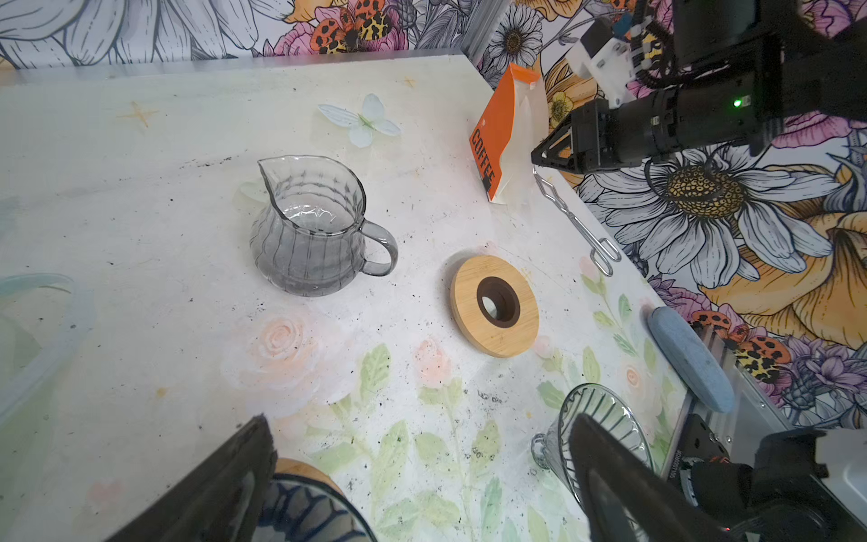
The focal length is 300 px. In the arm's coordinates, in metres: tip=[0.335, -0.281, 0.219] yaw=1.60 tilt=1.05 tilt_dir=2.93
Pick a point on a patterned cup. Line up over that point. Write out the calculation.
Patterned cup: at (305, 511)
Where the gripper would land: (329, 450)
Error right in the image ~ -0.028 m
Error up in the image ~ -0.020 m
Image right, in the arm's axes = (cos(yaw), sin(yaw)) = (cos(1.60), sin(1.60)) = (-0.029, 1.000)
Image up, in the arm's axes = (-sin(yaw), cos(yaw)) = (-1.000, -0.029)
Move = error right * image right + error up * image up = -0.028 * (-0.029, 1.000) + (-0.020) * (-1.000, -0.029) = (0.021, -0.027) m
New position = tip + move = (0.335, -0.281) + (0.021, -0.027) = (0.356, -0.308) m
Distance to move = sqrt(0.021**2 + (-0.027)**2) = 0.034 m
Lined up before the move (within 0.02 m)? 0.034 >= 0.02, so no
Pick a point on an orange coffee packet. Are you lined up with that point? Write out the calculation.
Orange coffee packet: at (492, 140)
Where the gripper would land: (329, 450)
Error right in the image ~ 0.179 m
Error up in the image ~ 0.376 m
Image right, in the arm's axes = (cos(yaw), sin(yaw)) = (cos(1.60), sin(1.60)) = (-0.029, 1.000)
Image up, in the arm's axes = (-sin(yaw), cos(yaw)) = (-1.000, -0.029)
Move = error right * image right + error up * image up = 0.179 * (-0.029, 1.000) + 0.376 * (-1.000, -0.029) = (-0.381, 0.168) m
New position = tip + move = (0.335, -0.281) + (-0.381, 0.168) = (-0.046, -0.113) m
Distance to move = sqrt((-0.381)**2 + 0.168**2) = 0.416 m
Lined up (within 0.02 m)? 0.416 >= 0.02, so no
